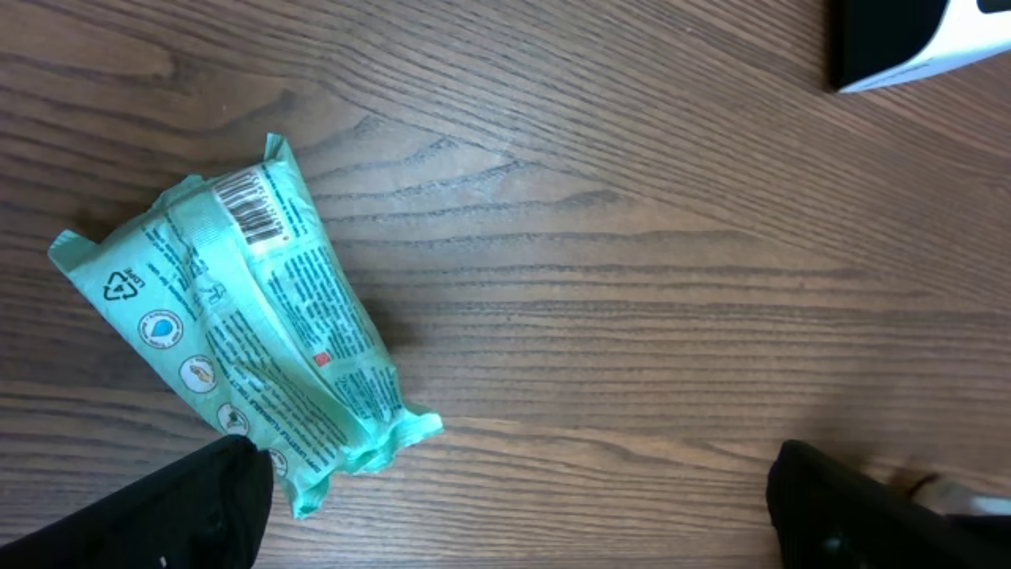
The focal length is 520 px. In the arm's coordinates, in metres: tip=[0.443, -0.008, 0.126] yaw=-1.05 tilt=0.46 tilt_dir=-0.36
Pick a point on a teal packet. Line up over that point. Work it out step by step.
Teal packet: at (212, 278)
Going straight down, the gripper lands at: (392, 315)
Gap right in the picture ≈ -0.061 m
Gap up in the picture ≈ 0.024 m
Picture right, in the arm's axes = (cos(yaw), sin(yaw)) = (cos(-1.05), sin(-1.05)) = (0.498, -0.867)
Picture up, in the arm's axes = (-sin(yaw), cos(yaw)) = (0.867, 0.498)
Move = gap right × picture right + gap up × picture up = -0.061 × (0.498, -0.867) + 0.024 × (0.867, 0.498) = (-0.010, 0.065) m
Goal = tip + move = (0.443, -0.008) + (-0.010, 0.065) = (0.433, 0.057) m
Distance to move = √((-0.010)² + 0.065²) = 0.066 m
Lined up before moving (within 0.02 m)? 0.066 ≥ 0.02, so no
